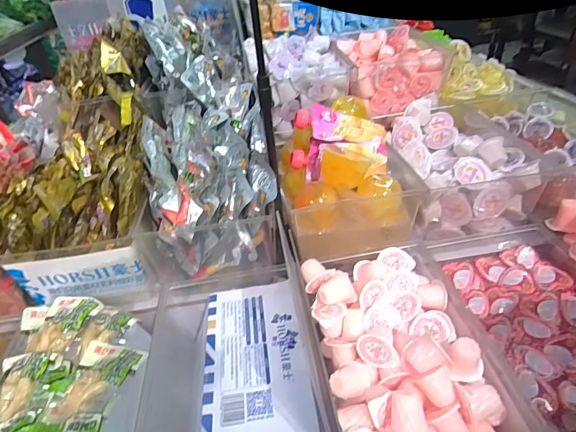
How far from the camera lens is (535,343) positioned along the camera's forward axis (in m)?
0.51

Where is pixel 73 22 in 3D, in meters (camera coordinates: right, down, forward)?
(-0.525, -0.474, 0.913)

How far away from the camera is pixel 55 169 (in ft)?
2.04

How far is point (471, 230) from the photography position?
2.194ft

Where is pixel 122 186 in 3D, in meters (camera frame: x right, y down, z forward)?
(-0.227, -0.040, 0.513)

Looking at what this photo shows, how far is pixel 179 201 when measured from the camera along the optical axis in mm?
541

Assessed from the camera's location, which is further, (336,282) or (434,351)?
(336,282)

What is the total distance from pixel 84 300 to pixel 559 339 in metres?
0.67

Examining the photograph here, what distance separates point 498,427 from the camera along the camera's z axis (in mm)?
423

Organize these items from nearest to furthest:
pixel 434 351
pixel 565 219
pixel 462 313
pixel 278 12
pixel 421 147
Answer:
1. pixel 434 351
2. pixel 462 313
3. pixel 565 219
4. pixel 421 147
5. pixel 278 12

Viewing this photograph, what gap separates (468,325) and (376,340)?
0.14m

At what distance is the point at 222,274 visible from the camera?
61.0 cm

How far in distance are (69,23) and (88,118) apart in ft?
1.20

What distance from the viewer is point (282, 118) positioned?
796 millimetres

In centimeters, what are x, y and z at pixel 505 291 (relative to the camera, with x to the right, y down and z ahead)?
(33.4, 11.6, 58.3)

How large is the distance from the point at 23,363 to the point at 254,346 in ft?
0.95

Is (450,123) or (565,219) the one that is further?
(450,123)

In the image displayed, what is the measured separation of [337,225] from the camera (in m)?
0.59

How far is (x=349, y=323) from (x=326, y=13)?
2.789ft

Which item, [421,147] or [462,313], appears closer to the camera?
[462,313]

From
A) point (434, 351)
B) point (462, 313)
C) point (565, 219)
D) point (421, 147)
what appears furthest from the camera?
point (421, 147)

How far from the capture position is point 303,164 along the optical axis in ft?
2.09

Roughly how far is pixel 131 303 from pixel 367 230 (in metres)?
0.40
